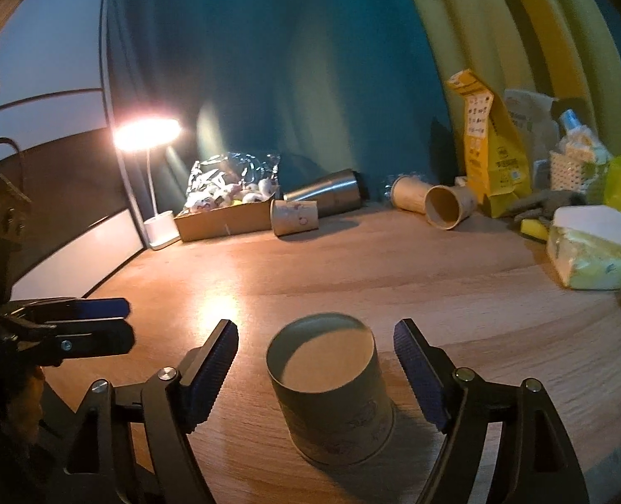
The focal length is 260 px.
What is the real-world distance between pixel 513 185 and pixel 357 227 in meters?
0.299

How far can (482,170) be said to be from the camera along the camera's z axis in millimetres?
361

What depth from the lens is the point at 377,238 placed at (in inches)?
15.78

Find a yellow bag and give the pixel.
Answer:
(487, 147)

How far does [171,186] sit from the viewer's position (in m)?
0.624

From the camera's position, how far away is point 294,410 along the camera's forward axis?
104mm

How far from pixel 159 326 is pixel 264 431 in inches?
8.68

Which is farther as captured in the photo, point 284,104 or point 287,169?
point 287,169

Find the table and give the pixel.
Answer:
(466, 289)

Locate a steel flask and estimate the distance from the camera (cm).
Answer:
(326,191), 51.6 cm

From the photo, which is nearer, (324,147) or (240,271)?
(240,271)

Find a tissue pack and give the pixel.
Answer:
(591,251)

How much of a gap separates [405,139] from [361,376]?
0.552m

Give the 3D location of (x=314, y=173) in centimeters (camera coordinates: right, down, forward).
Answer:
(0.9, -19.5, 62.0)

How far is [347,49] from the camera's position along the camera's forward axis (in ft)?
1.436

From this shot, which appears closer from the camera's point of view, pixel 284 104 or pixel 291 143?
pixel 284 104

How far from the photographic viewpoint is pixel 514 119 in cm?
34.1

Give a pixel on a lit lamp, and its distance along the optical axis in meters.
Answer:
(148, 134), 0.509 meters

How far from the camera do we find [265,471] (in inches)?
4.79

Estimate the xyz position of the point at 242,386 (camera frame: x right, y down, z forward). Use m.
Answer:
(-0.059, 0.115, 0.193)

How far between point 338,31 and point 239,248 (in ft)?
1.737

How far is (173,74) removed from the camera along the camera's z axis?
19.23 inches
